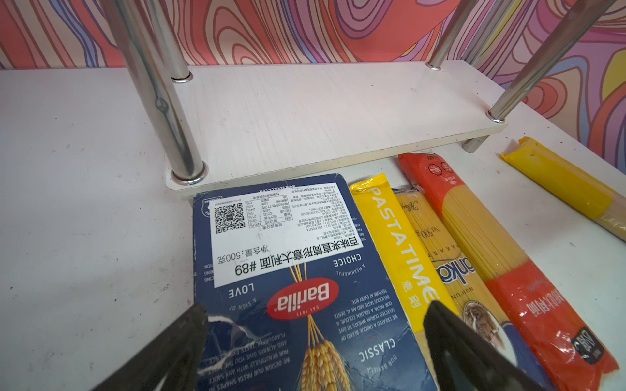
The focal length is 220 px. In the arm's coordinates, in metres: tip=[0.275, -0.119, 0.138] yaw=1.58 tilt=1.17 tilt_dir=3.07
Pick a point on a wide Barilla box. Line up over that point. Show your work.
Wide Barilla box: pixel (309, 327)
Going straight down, the gripper lands at: (298, 338)
Error right in the image ≈ 0.007 m
Error up in the image ≈ 0.006 m
Image right, in the arm's axes = (cos(yaw), sin(yaw)) = (cos(1.58), sin(1.58)) = (-0.009, 1.000)
Image up, in the arm's axes = (-sin(yaw), cos(yaw)) = (-1.000, -0.009)
Move = error right × image right + error up × image up = 0.007 × (-0.009, 1.000) + 0.006 × (-1.000, -0.009) = (-0.006, 0.007) m
New position = tip + move = (0.275, -0.119) + (-0.006, 0.007) = (0.269, -0.112) m
Distance to move = √((-0.006)² + 0.007²) = 0.009 m
Lined up before the move (within 0.02 m)? 0.009 < 0.02, so yes
